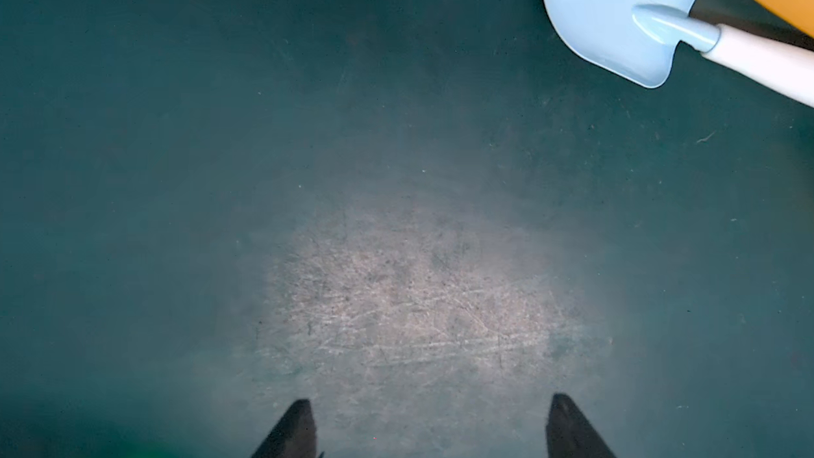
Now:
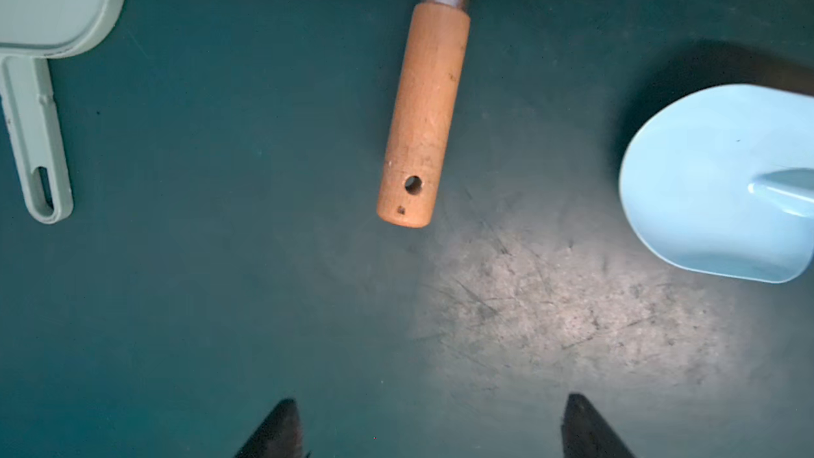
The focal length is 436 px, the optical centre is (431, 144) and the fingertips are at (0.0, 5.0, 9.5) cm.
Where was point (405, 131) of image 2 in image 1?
out of view
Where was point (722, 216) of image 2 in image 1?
[612, 27]
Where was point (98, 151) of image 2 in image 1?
out of view
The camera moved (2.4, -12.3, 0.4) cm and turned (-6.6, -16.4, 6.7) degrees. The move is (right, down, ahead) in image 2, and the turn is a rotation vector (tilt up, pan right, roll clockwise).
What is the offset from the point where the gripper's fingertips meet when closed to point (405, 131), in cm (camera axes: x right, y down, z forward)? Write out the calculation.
Match in image 1: out of view, so can't triangulate
Depth by eye ~ 17.1 cm
Right of the camera = (x - centre x) * depth / focal length = (405 - 431) * 17.1 / 436 = -1.0 cm
Down from the camera = (y - centre y) * depth / focal length = (131 - 144) * 17.1 / 436 = -0.5 cm
From the fingertips = (right, down, depth) - fingertips = (-1.0, -0.5, 17.1) - (0.0, 5.0, 9.5) = (-1.0, -5.5, 7.6) cm
Between the fingers? no
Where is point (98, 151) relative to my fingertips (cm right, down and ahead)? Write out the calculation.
Match in image 1: out of view, so can't triangulate
Depth by eye ~ 22.6 cm
Right of the camera = (x - centre x) * depth / focal length = (98 - 431) * 22.6 / 436 = -17.3 cm
Down from the camera = (y - centre y) * depth / focal length = (151 - 144) * 22.6 / 436 = 0.4 cm
From the fingertips = (right, down, depth) - fingertips = (-17.3, 0.4, 22.6) - (0.0, 5.0, 9.5) = (-17.3, -4.6, 13.1) cm
Between the fingers? no
